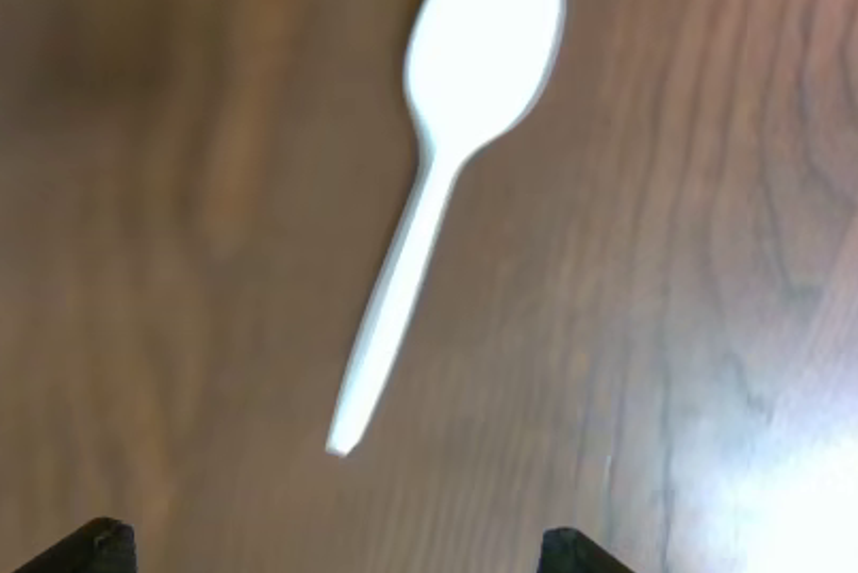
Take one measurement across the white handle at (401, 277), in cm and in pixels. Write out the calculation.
Physical span ≈ 10.5 cm
Edges: (337, 455), (443, 161)
Apparent span = √((443 − 337)² + (455 − 161)²) = 313 px
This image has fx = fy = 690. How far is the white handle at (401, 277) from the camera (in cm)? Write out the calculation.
Distance from the camera = focal length × physical span ÷ apparent span = 690 × 10.5 ÷ 313 = 23.1 cm
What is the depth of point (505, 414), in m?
0.229
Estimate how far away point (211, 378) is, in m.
0.246
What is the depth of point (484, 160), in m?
0.218
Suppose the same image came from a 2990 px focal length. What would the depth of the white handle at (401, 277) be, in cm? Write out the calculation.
Distance from the camera = focal length × physical span ÷ apparent span = 2990 × 10.5 ÷ 313 = 100.3 cm
